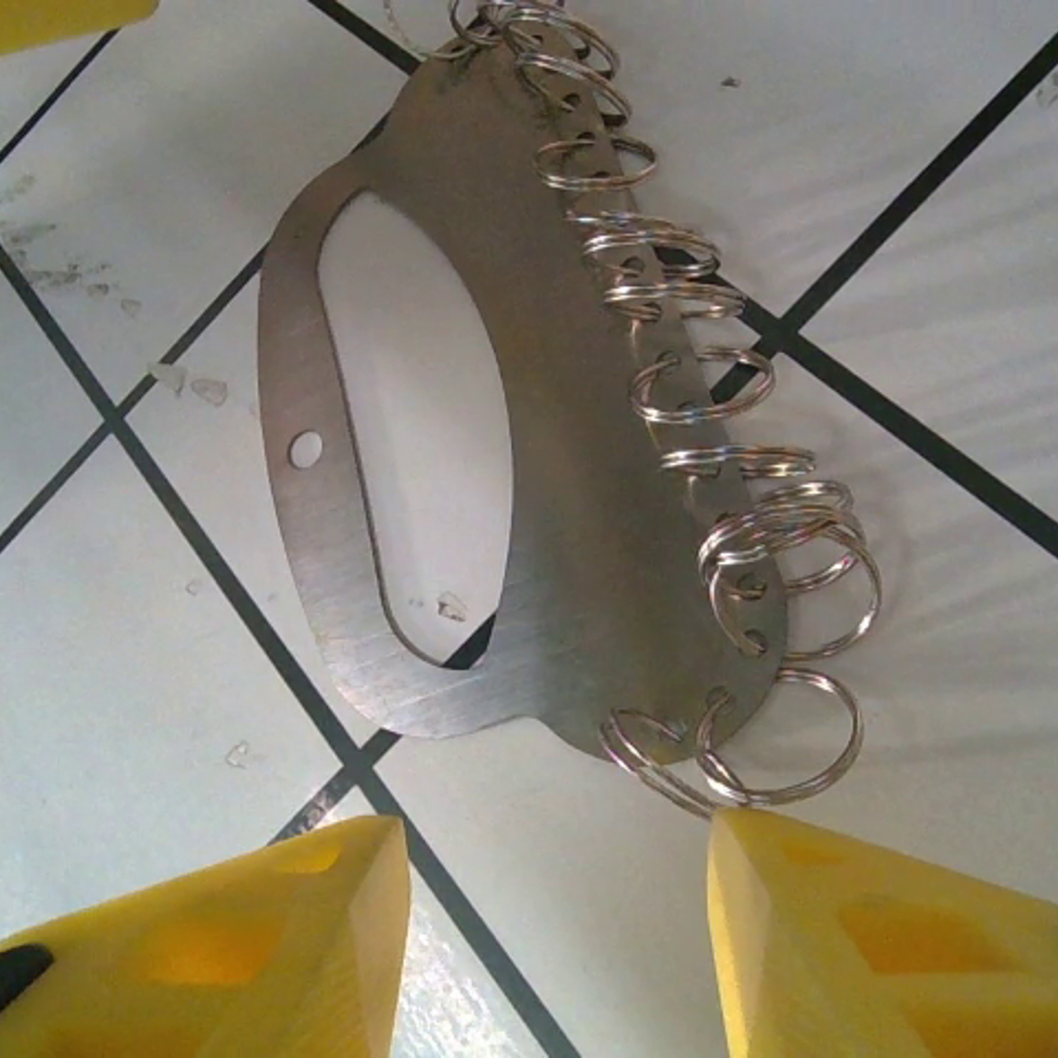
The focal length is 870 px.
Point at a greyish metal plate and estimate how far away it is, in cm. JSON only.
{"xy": [607, 627], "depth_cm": 13.8}
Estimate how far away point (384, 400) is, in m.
0.166
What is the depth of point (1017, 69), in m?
0.139
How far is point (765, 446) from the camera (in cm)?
13.7
